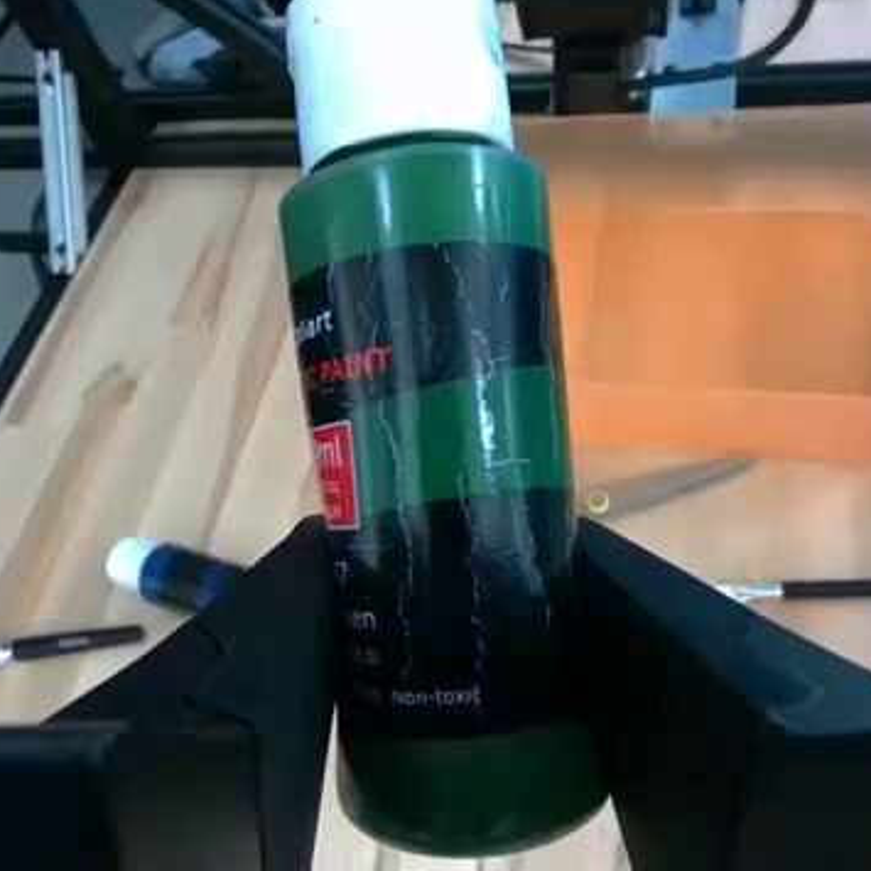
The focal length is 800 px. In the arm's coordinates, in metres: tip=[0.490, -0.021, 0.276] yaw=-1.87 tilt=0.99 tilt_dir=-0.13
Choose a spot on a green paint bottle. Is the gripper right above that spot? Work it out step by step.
Green paint bottle: pixel (430, 455)
Where the gripper would land: (465, 558)
Gap right in the image: about 0.002 m
Gap up in the image: about -0.002 m
Image right, in the arm's axes = (cos(yaw), sin(yaw)) = (cos(-1.87), sin(-1.87)) = (-0.295, -0.956)
Image up, in the arm's axes = (-sin(yaw), cos(yaw)) = (0.956, -0.295)
Move = gap right * image right + gap up * image up = 0.002 * (-0.295, -0.956) + (-0.002) * (0.956, -0.295) = (-0.003, -0.001) m
Target = tip + move = (0.490, -0.021) + (-0.003, -0.001) = (0.487, -0.022) m
Length of the move = sqrt((-0.003)^2 + (-0.001)^2) = 0.003 m
Lined up (within 0.02 m)? 0.003 < 0.02, so yes
